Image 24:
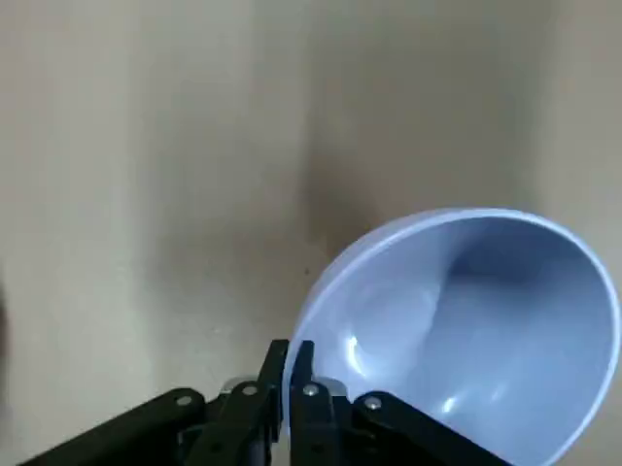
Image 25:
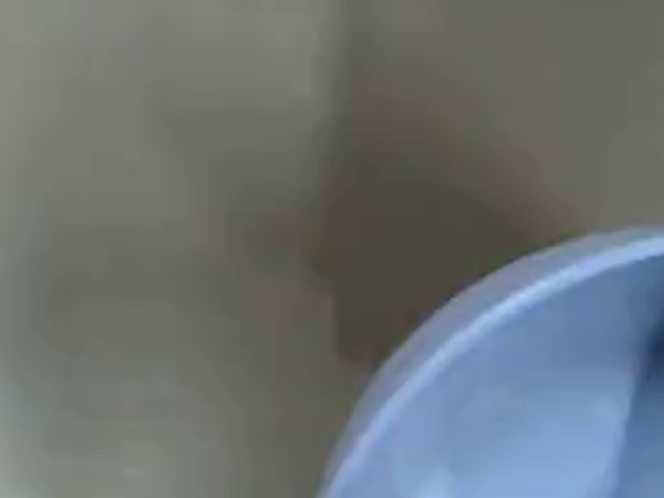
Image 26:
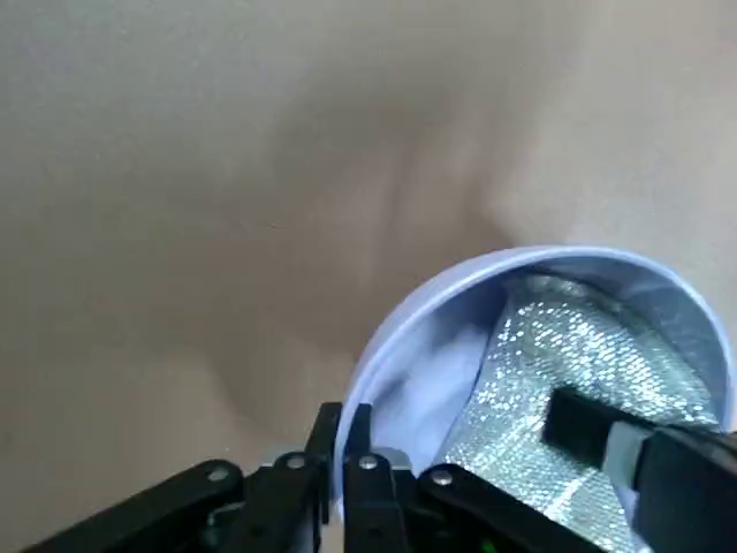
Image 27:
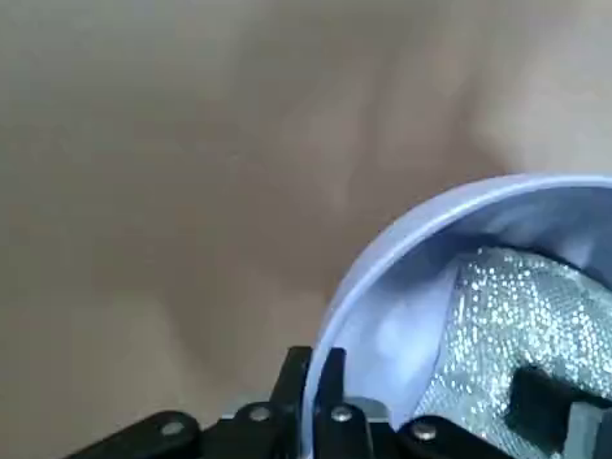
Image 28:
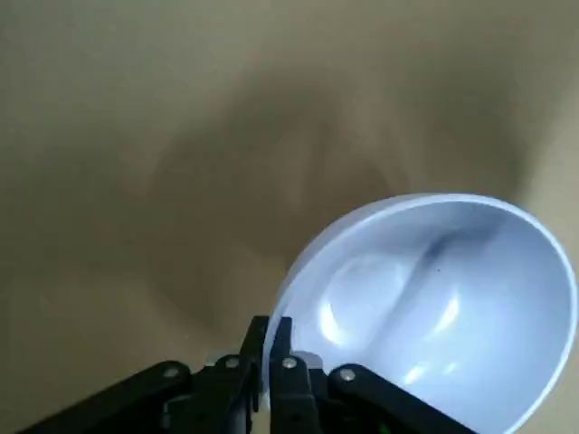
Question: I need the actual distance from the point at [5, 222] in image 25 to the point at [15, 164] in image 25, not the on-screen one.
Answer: About 14 mm

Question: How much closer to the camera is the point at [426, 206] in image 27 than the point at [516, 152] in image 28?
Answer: 73 mm

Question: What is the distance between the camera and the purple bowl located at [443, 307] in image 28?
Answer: About 186 mm

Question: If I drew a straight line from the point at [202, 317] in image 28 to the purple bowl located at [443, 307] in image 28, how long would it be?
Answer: About 130 mm

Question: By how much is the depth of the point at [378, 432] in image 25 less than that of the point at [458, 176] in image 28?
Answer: 82 mm

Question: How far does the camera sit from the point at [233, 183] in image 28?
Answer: About 177 mm

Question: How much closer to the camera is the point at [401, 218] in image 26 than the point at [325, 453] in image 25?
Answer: 33 mm

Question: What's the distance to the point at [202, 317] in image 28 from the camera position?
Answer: About 192 mm

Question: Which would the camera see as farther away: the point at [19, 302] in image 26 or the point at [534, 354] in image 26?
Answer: The point at [534, 354] in image 26

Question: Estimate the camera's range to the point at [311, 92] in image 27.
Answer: About 166 mm

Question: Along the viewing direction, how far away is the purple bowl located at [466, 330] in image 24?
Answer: About 191 mm

